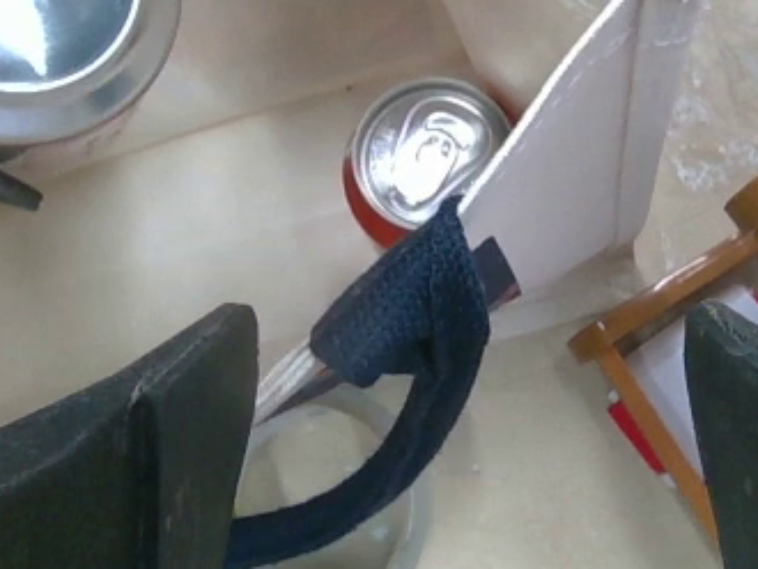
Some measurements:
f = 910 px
How big is the gap between the gripper tips and the navy strap at pixel <405, 352> in inches? Reply in plain English.
Answer:
1.4 inches from the fingertips.
